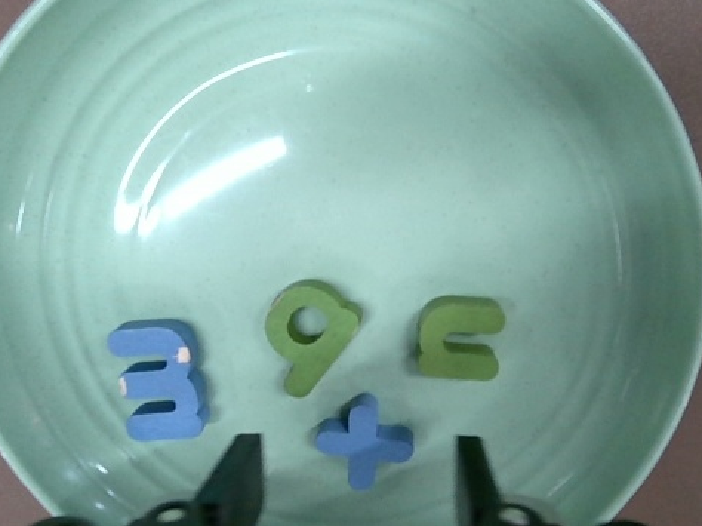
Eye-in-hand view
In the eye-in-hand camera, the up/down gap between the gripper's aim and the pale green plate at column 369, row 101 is 10.8 cm up.
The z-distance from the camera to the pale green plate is 15.7 cm.
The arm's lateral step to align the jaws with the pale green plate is 0.4 cm to the right.
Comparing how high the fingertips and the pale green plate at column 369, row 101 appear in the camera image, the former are lower.
